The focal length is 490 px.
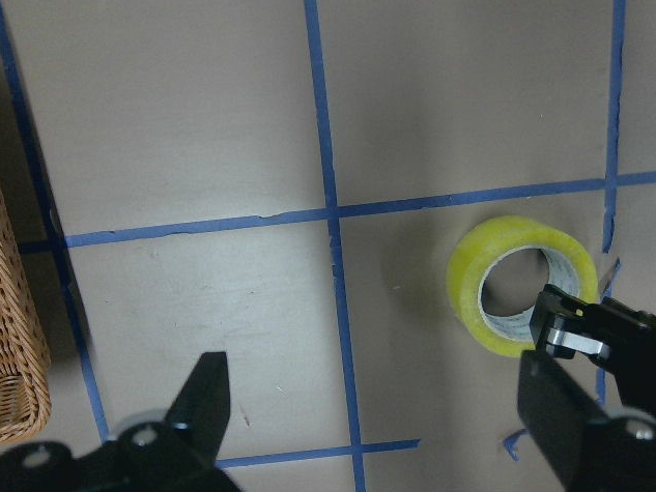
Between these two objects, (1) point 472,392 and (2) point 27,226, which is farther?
(1) point 472,392

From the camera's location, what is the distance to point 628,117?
39.2cm

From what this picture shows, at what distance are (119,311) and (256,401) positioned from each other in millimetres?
148

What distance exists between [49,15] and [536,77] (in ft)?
1.245

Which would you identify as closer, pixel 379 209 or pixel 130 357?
pixel 379 209

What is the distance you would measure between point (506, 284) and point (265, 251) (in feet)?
0.707

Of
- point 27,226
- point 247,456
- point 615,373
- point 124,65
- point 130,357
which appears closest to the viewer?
point 615,373

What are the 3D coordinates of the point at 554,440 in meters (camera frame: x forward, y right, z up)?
(0.119, 0.056, -0.048)

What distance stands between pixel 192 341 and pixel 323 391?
129 millimetres

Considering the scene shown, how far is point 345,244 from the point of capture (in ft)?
1.372

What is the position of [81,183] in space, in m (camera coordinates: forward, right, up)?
(0.401, -0.202, 0.051)

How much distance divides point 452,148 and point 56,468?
364 mm

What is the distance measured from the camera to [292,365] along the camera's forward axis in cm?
44.7

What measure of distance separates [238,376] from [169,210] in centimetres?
16.3

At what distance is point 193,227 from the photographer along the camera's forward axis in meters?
0.412

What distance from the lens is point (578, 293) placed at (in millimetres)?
384

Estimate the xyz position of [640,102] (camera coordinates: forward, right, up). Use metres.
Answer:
(0.389, 0.256, 0.118)

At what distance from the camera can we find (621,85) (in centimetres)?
38.5

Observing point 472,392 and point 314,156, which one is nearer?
point 314,156

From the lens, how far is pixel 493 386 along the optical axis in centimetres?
45.5

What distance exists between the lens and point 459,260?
1.302 feet

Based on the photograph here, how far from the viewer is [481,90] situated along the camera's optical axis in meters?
0.386

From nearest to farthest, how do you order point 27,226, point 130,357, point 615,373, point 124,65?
point 615,373 < point 124,65 < point 27,226 < point 130,357
